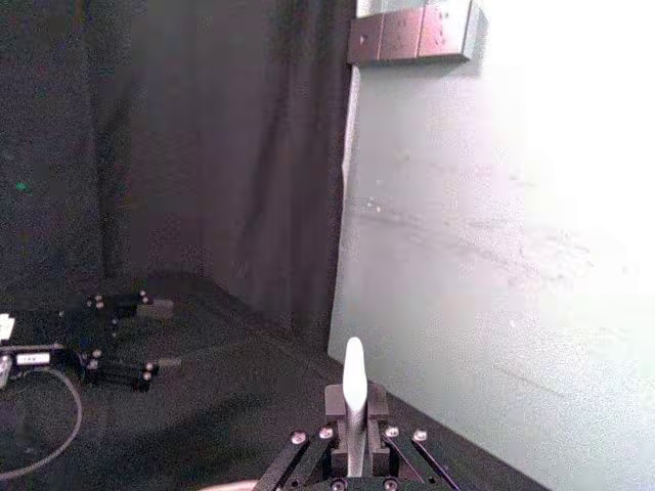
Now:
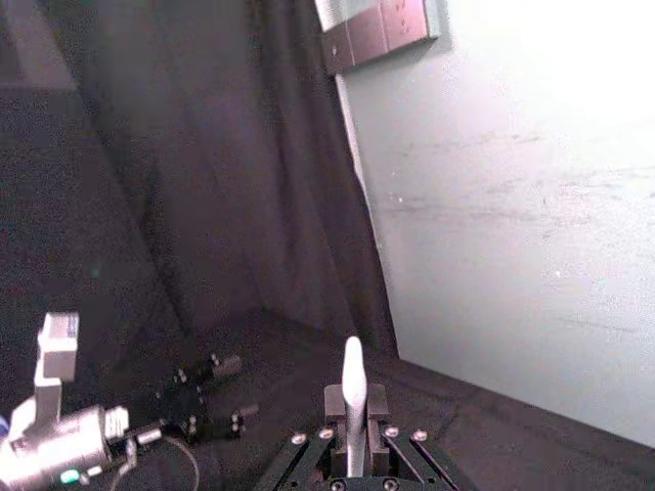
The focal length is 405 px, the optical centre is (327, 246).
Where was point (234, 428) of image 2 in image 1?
[146, 376]
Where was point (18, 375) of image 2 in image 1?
out of view
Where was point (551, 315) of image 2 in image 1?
[491, 363]
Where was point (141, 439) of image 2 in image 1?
[21, 359]
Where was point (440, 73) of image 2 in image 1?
[459, 95]
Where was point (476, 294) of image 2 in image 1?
[424, 323]
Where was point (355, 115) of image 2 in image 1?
[360, 111]
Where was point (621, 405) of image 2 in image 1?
[531, 468]
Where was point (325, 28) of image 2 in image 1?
[360, 13]
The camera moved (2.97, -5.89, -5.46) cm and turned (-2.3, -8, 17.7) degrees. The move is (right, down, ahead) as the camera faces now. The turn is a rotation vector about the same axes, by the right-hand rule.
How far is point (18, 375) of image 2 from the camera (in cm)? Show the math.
Same point in image 1: out of view, so can't triangulate
Depth by eye ≈ 71.4 cm
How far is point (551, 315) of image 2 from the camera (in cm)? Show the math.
Same point in image 1: (491, 363)
Lens distortion: small
Without the rotation = (491, 363) rotated by (2.3, 8, -17.7) degrees = (587, 286)
Parallax in x = 587 − 551 = 36 px
Pixels from centre = 587 − 327 = 260 px
Depth = (focal length × move right − pixels from centre × move ahead) / parallax = (405 × 2.97 − 260 × (-5.46)) / 36 = (1202.85 − (-1419.6)) / 36 = 2622.45 / 36 = 72.8 cm
